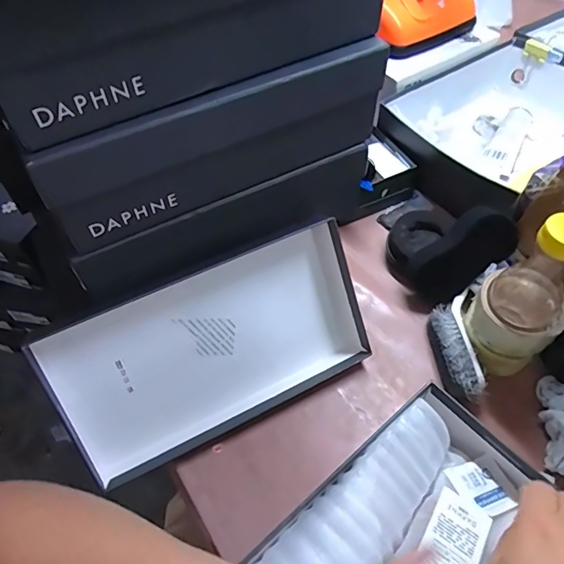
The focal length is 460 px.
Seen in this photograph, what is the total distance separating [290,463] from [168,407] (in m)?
0.135

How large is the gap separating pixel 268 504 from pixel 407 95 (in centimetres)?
58.5

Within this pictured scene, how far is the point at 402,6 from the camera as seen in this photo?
68.5 cm

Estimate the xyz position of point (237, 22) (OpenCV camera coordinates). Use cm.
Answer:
(-3.1, -18.0, 32.3)

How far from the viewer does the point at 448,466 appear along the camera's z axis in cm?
39.8

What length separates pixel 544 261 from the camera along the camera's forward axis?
0.417 m

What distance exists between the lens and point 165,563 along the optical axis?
0.941ft

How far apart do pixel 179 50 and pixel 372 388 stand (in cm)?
37.4

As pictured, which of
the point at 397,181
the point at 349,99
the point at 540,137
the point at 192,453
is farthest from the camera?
the point at 540,137

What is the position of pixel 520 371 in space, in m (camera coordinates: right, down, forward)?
(0.265, 0.100, 0.515)

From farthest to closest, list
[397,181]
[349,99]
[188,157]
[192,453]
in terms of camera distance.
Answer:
[397,181] → [192,453] → [349,99] → [188,157]

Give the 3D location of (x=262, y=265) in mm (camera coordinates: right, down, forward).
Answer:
(-19, -16, 462)

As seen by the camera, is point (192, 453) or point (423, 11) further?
point (423, 11)

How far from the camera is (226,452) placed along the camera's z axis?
46.6 centimetres

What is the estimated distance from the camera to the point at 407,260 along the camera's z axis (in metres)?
0.551

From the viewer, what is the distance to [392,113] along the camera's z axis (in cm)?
67.8

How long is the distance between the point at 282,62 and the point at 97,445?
1.254 feet

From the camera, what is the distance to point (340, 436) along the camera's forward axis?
0.471 metres

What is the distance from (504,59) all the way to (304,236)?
1.884 feet

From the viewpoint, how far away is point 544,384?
0.489m

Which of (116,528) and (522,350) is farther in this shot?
(522,350)

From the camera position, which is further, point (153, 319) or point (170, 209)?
point (153, 319)

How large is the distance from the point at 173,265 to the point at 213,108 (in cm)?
16.0
